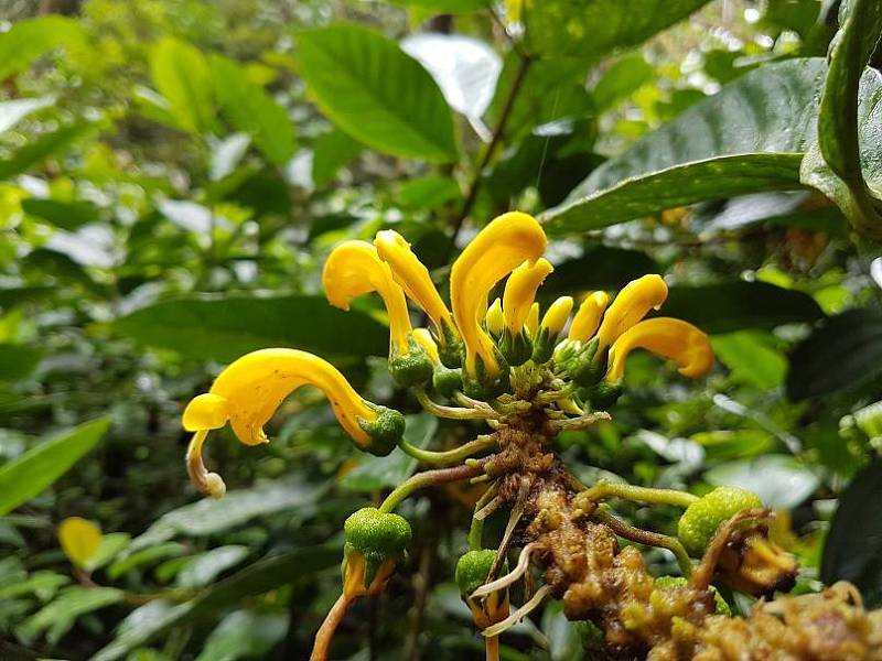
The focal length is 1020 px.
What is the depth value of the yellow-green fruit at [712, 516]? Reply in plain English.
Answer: The depth of the yellow-green fruit at [712, 516] is 13.3 cm.
